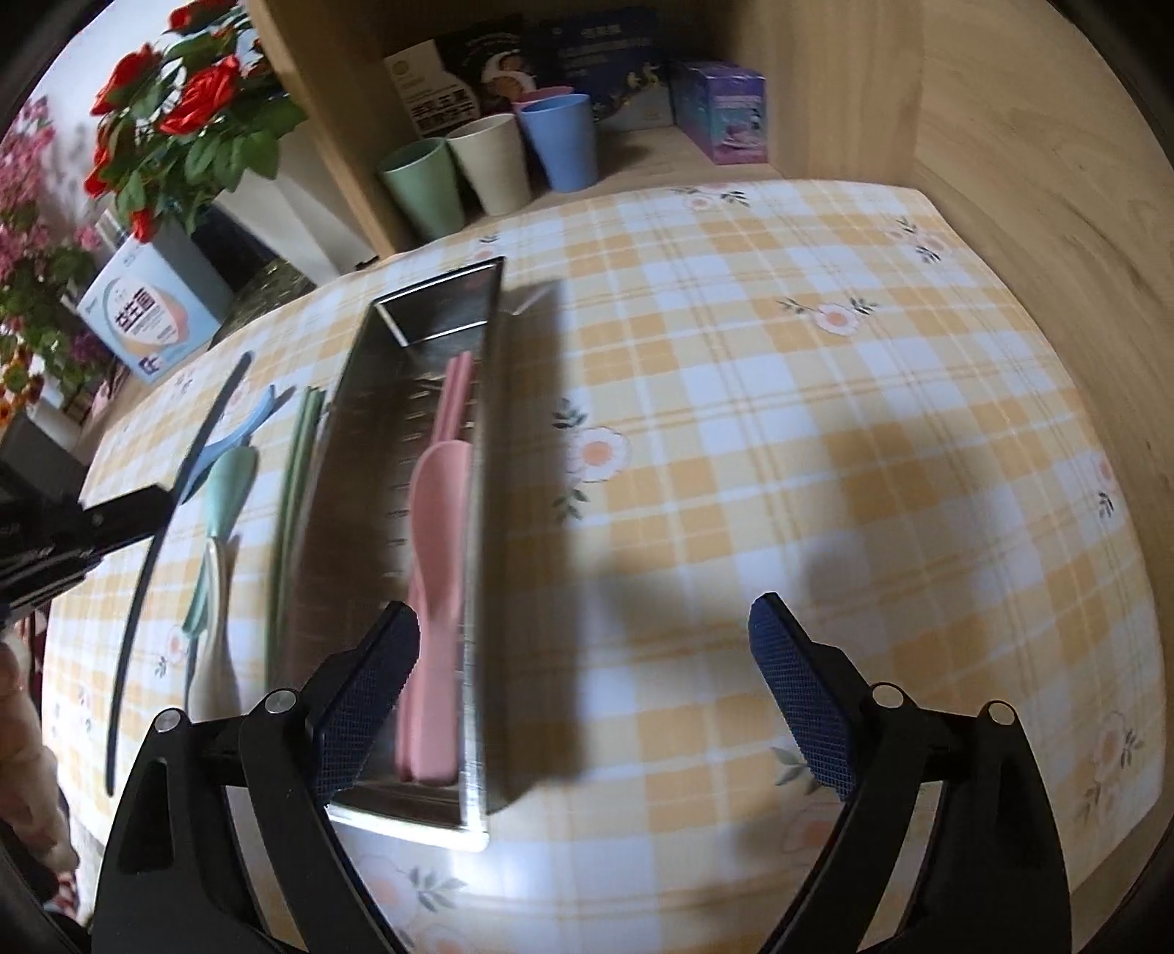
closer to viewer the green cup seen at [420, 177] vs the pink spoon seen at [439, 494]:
the pink spoon
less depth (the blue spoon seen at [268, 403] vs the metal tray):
the metal tray
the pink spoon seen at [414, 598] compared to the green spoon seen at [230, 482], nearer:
the pink spoon
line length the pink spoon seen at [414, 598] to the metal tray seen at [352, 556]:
5 centimetres
